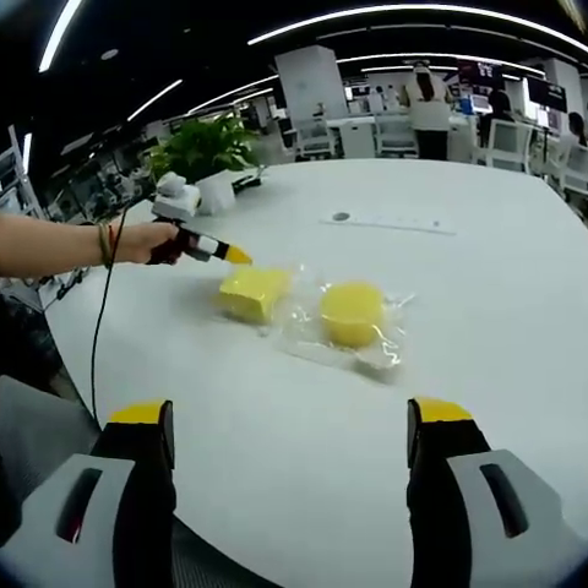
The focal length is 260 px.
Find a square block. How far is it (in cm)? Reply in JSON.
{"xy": [254, 294], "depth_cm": 35.2}
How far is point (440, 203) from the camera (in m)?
0.52
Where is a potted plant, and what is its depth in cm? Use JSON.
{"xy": [203, 147], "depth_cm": 64.5}
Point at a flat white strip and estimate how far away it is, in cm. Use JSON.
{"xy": [386, 222], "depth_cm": 50.1}
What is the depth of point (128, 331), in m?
0.43
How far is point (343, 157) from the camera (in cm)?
285.0
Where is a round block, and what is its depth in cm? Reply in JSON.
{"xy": [352, 312], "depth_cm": 28.6}
